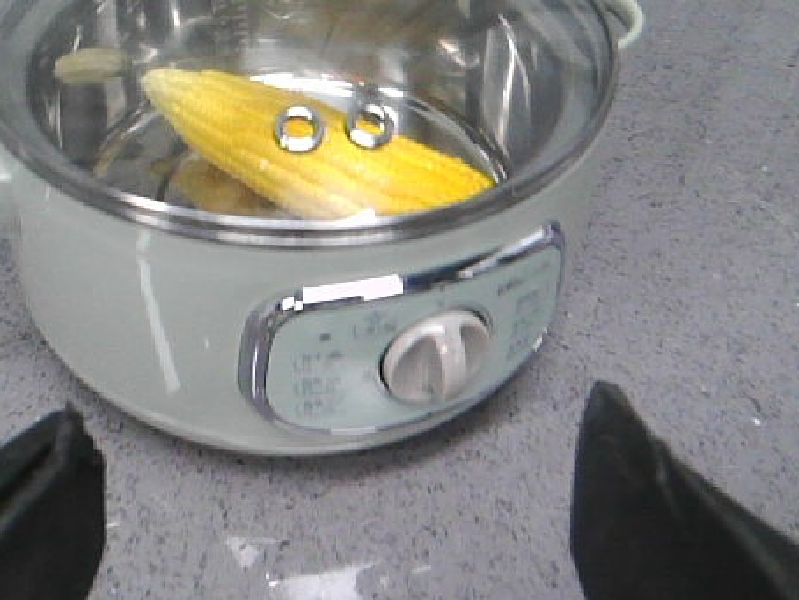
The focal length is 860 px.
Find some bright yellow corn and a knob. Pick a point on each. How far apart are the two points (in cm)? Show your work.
Bright yellow corn: at (222, 113), depth ~ 36.8 cm
Knob: at (437, 358), depth ~ 27.9 cm
Gap across the image ~ 12.8 cm
Depth gap = 36.8 - 27.9 = 8.9 cm
Straight-line distance = sqrt(gap across the image**2 + depth gap**2) = sqrt(12.8**2 + 8.9**2) = 15.6 cm
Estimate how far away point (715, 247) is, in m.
0.453
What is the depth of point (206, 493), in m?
0.340
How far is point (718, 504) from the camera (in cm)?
8.7
